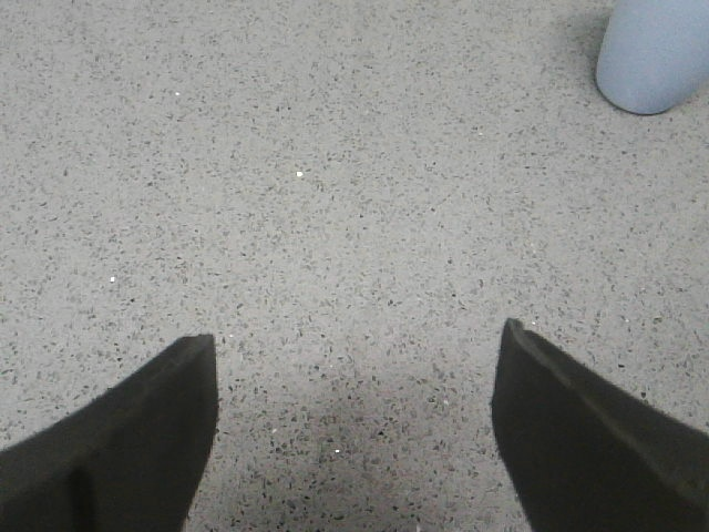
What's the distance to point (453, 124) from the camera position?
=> 13.3in
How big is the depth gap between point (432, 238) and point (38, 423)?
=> 2.0in
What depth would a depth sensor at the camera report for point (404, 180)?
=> 12.5in
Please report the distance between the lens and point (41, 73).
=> 13.6in
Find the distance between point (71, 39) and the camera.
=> 14.2in
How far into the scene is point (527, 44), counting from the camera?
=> 14.6in
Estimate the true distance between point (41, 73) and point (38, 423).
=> 8.6in
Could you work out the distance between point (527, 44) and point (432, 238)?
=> 6.6in
